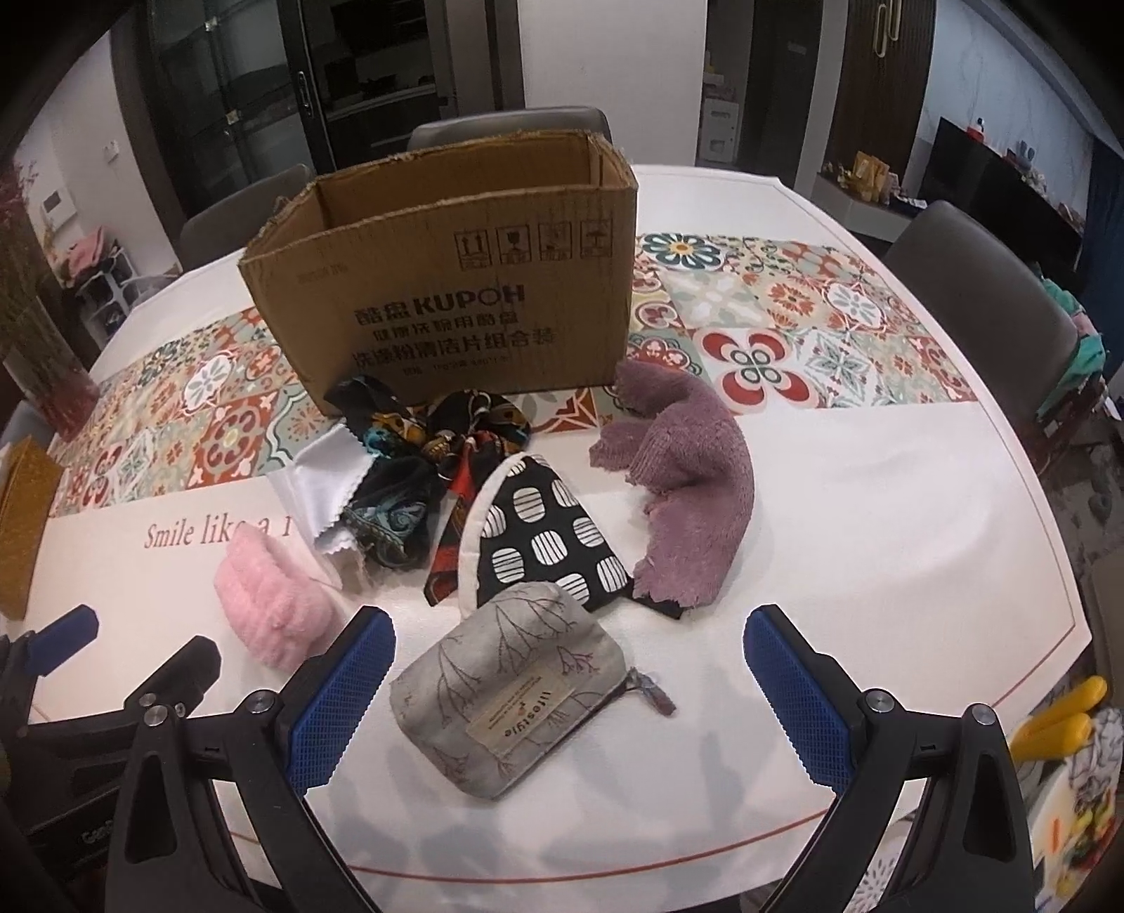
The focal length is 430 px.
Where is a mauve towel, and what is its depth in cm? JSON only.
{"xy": [688, 451], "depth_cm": 21.3}
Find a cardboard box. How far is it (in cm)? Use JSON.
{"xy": [478, 264], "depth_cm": 21.0}
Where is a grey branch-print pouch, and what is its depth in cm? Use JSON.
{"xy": [501, 689], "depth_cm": 16.7}
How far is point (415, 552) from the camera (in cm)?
22.6
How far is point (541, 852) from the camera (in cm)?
15.7
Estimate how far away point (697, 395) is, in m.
0.224
